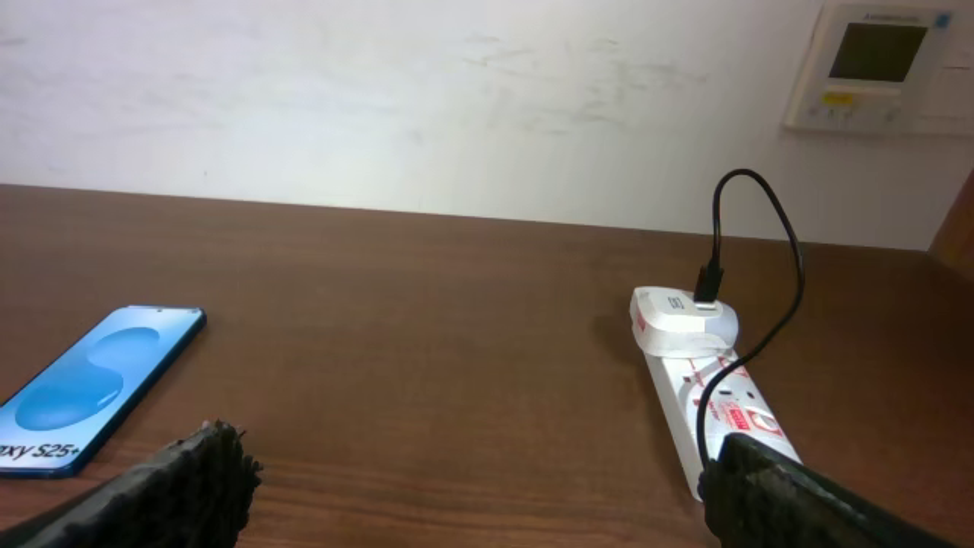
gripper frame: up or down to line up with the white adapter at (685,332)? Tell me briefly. Move the gripper down.
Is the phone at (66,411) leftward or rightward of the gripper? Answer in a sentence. To reach the phone at (66,411), the hand has to go left.
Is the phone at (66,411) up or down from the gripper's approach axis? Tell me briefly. Go down.
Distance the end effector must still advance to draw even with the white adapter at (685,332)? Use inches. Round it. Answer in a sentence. Along where the gripper points, the separation between its tips and the white adapter at (685,332) is 9 inches.
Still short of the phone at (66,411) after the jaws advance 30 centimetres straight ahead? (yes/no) No
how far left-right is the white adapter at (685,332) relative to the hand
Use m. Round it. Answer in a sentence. The horizontal offset in the image from the tool tip to the white adapter at (685,332) is 0.14 metres right.
